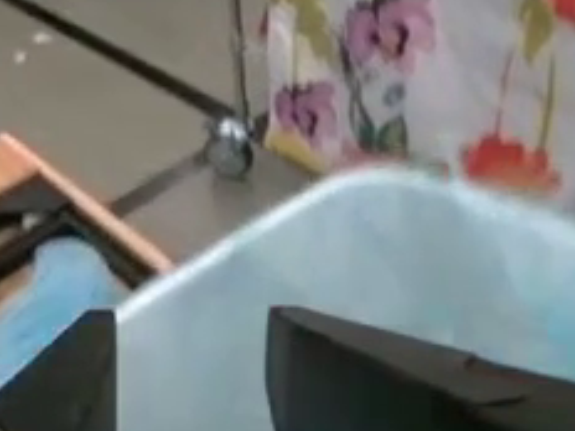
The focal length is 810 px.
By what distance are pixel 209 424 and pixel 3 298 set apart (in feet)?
1.370

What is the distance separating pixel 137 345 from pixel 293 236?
0.061 m

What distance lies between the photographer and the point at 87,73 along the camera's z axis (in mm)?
2421

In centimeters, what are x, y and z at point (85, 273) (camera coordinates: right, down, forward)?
(-15.0, 4.3, 58.0)

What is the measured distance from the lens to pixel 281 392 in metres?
0.098

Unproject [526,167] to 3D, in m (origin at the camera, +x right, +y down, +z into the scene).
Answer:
(0.354, -0.075, 1.334)

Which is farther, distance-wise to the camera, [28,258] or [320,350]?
[28,258]

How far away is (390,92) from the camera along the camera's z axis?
1.451m

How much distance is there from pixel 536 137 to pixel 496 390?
4.208 ft

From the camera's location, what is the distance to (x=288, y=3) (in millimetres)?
1507

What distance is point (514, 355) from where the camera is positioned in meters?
0.261

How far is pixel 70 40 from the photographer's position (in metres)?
2.570

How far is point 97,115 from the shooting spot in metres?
2.246

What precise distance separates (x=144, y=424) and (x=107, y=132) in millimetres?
2024

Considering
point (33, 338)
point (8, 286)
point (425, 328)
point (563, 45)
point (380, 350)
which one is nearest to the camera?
point (380, 350)

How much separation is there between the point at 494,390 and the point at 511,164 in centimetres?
132.8

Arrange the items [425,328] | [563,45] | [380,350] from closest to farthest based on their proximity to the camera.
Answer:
[380,350], [425,328], [563,45]

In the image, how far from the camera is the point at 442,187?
0.268 meters

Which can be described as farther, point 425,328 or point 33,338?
point 33,338

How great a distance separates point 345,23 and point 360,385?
1.402 metres

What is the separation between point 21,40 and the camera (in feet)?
8.465

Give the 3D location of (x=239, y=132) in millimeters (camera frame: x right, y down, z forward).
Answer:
(-120, -194, 1891)

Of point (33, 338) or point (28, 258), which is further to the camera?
point (28, 258)
